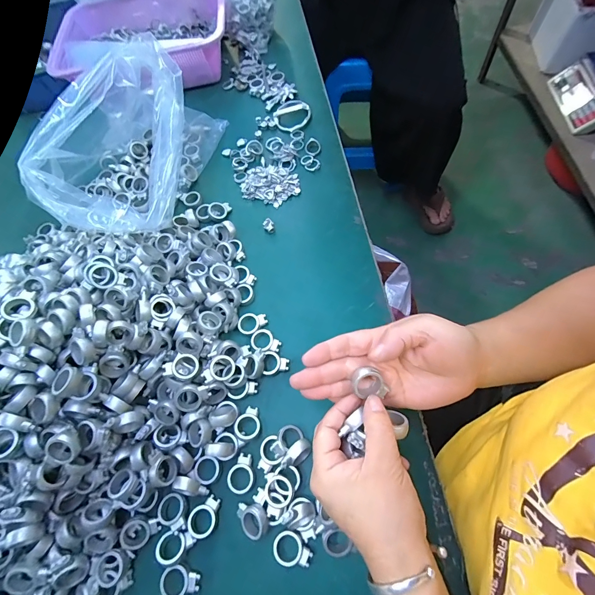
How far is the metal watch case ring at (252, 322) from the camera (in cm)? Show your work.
Endpoints: (237, 323), (267, 323)
Real size ~ 3.5 cm
Size in the image = 267 - 237 = 30 px
Focal length ~ 310 px
Depth = focal length * real size / size in the image = 310 * 3.5 / 30 = 36.2 cm
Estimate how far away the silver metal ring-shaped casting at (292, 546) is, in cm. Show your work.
Endpoints: (272, 553), (313, 553)
Real size ~ 3.6 cm
Size in the image = 313 - 272 = 41 px
Depth = focal length * real size / size in the image = 310 * 3.6 / 41 = 27.2 cm
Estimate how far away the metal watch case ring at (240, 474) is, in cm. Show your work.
Endpoints: (243, 453), (236, 494)
Real size ~ 4.2 cm
Size in the image = sqrt((243 - 236)**2 + (494 - 453)**2) = 42 px
Depth = focal length * real size / size in the image = 310 * 4.2 / 42 = 31.0 cm
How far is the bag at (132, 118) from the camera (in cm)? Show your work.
Endpoints: (153, 37), (67, 225)
Real size ~ 27.9 cm
Size in the image = sqrt((153 - 67)**2 + (225 - 37)**2) = 207 px
Depth = focal length * real size / size in the image = 310 * 27.9 / 207 = 41.8 cm
